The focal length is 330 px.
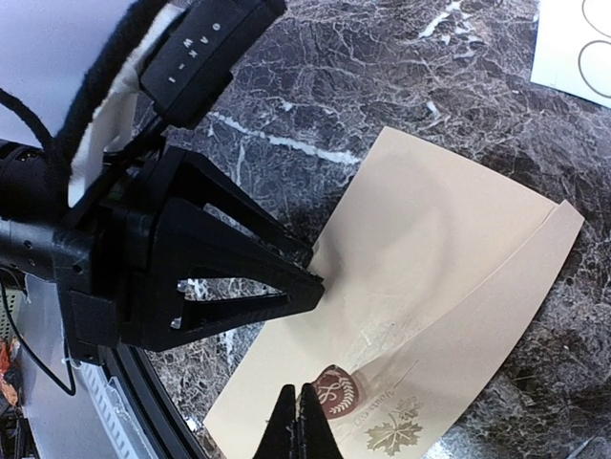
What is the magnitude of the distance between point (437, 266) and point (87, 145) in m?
0.144

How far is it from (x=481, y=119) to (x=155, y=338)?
0.583 ft

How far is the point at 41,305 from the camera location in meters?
0.407

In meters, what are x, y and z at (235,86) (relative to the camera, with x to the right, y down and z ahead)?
(-0.048, -0.113, 0.238)

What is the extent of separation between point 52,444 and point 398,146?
2.018ft

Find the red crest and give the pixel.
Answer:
(337, 390)

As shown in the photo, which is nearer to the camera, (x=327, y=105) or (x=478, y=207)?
(x=478, y=207)

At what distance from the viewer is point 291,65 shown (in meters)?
0.211

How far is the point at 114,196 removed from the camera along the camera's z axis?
9.7 cm

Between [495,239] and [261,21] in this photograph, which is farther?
[495,239]

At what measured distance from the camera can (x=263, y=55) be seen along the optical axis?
229 mm

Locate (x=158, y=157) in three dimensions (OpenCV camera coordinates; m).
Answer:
(-0.066, -0.034, 0.142)

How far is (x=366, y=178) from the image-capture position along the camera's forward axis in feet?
0.540

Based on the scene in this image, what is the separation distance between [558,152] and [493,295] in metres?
0.074

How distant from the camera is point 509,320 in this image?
11.5cm

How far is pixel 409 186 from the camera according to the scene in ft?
0.496

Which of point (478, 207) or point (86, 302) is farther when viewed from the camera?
point (478, 207)

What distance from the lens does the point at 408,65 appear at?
0.163m
